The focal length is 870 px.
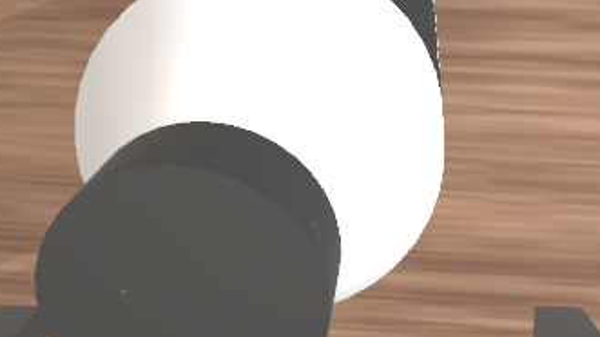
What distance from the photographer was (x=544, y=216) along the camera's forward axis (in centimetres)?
23.3

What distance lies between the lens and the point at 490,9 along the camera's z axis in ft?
0.704

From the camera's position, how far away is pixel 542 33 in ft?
0.706

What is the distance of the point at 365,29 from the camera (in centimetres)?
11.6

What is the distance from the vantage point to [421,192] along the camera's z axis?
12.2cm

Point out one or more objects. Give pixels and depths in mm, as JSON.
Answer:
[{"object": "bottle", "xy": [223, 211], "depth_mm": 84}]

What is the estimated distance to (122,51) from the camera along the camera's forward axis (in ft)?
0.385

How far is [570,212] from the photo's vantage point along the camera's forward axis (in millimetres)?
232
